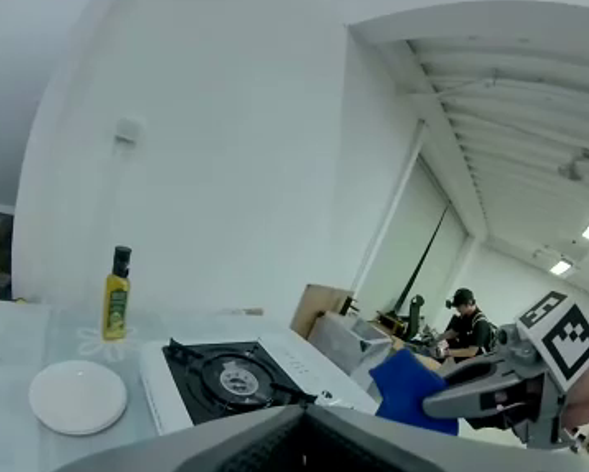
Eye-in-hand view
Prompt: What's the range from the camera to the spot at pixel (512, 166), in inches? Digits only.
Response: 86.8

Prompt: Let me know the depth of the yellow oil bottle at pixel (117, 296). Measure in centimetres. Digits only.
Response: 43.7

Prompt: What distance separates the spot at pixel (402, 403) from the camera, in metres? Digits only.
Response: 0.210

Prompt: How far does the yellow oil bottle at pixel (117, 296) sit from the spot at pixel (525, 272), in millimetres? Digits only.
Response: 5882

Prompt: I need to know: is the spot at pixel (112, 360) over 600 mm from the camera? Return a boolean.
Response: false

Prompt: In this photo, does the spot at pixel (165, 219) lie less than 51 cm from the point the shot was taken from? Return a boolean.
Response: false

